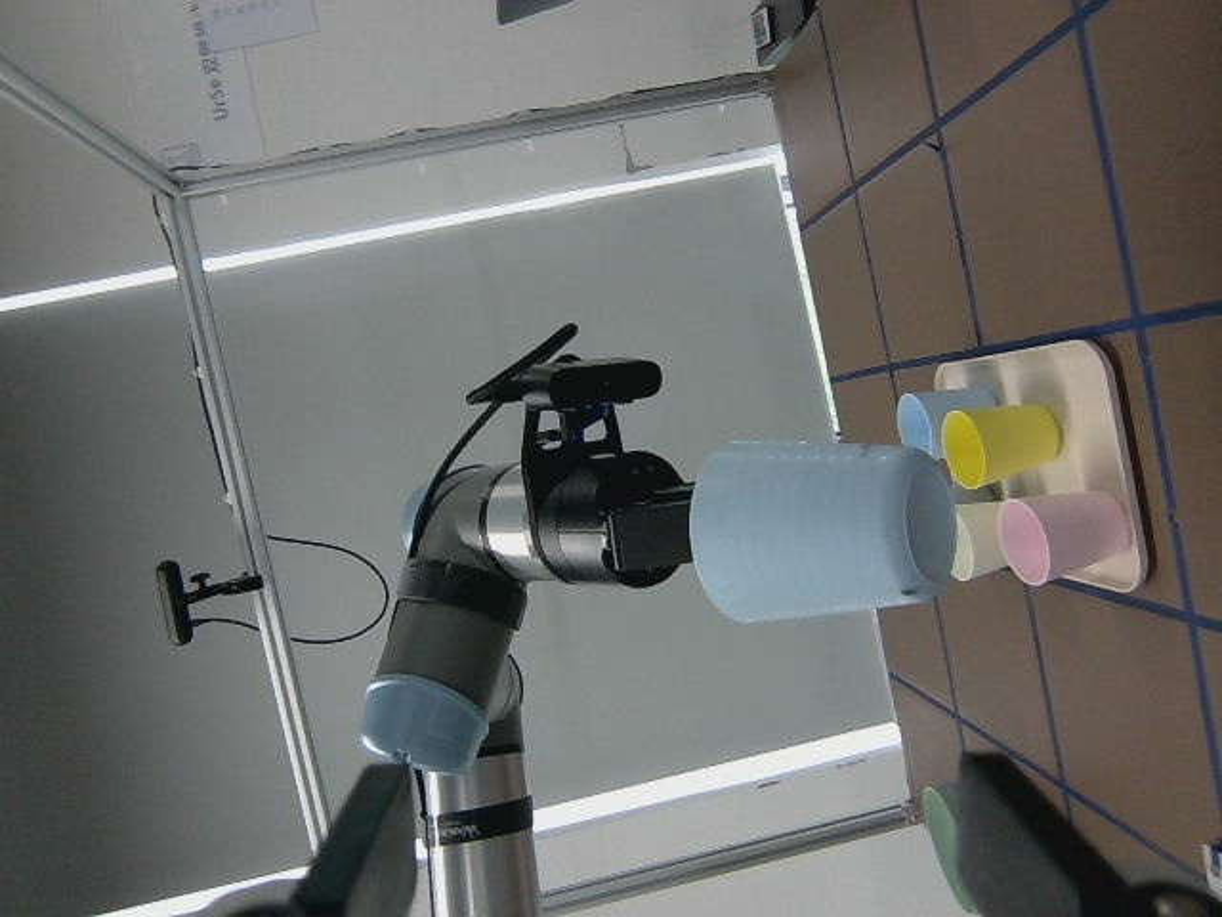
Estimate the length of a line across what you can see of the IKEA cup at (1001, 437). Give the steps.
Physical size ≈ 6.4 cm
Edges: (998, 407), (1006, 476)
Apparent size = sqrt((1006 - 998)^2 + (476 - 407)^2) = 69 px
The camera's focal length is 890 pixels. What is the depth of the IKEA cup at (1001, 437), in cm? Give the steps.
Distance = focal length * physical size / apparent size = 890 * 6.4 / 69 = 82.6 cm
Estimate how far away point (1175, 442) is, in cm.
67.6
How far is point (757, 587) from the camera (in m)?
0.37
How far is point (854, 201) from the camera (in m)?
1.15
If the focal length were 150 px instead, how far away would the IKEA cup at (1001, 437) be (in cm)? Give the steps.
Distance = focal length * physical size / apparent size = 150 * 6.4 / 69 = 13.9 cm
